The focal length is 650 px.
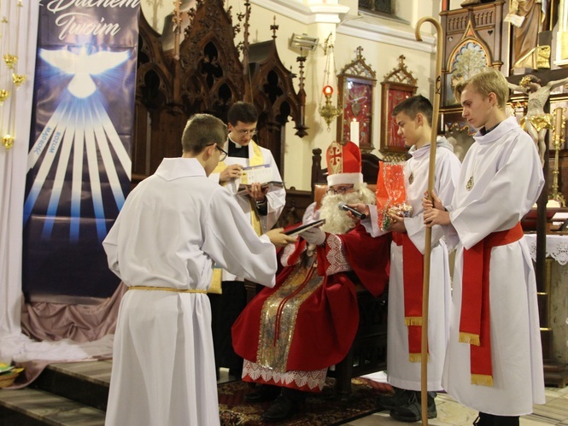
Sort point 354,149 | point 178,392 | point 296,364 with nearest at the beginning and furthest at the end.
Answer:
point 178,392 < point 296,364 < point 354,149

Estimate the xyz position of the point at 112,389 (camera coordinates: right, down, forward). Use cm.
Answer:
(-78, 81, 294)

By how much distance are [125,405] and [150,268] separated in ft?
2.08

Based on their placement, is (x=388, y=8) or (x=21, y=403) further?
(x=388, y=8)

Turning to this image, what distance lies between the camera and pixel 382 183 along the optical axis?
13.3ft

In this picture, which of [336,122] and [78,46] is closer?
[78,46]

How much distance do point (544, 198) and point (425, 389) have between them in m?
2.74

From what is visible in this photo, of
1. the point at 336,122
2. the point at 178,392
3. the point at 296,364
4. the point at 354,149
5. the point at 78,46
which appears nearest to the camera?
the point at 178,392

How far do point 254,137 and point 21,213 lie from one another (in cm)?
319

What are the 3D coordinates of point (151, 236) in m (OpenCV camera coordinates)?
(-0.59, 0.10, 2.87)

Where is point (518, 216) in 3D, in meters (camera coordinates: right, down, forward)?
(1.11, 0.02, 3.11)

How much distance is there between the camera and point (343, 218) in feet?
14.5

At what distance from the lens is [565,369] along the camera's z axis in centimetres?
532

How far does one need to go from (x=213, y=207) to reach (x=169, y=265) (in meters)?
0.32

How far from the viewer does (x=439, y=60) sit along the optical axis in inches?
129

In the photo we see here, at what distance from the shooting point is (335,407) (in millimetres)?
4175

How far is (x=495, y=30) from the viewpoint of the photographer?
33.9 feet

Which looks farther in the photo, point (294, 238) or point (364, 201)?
point (364, 201)

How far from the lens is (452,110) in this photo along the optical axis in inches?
412

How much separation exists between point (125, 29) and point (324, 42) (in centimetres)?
505

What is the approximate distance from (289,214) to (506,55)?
4.88 meters

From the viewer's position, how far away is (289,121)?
8.92 metres

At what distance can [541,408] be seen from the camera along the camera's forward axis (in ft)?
14.5
